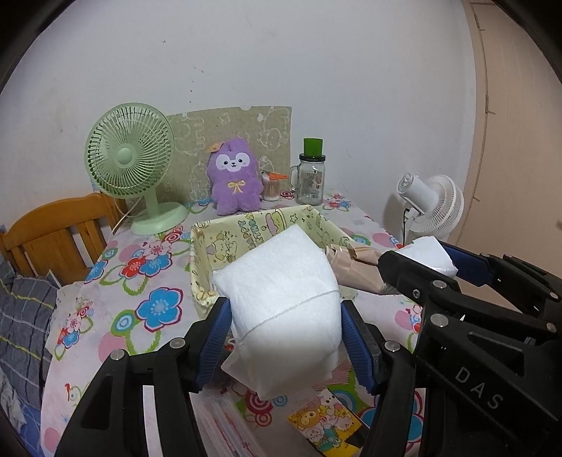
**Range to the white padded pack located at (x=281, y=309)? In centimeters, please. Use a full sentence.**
Seen from the camera, the white padded pack located at (x=281, y=309) lies at a depth of 10.3 cm.

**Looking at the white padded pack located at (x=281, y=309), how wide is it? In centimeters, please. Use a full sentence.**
The estimated width of the white padded pack located at (x=281, y=309) is 5.8 cm.

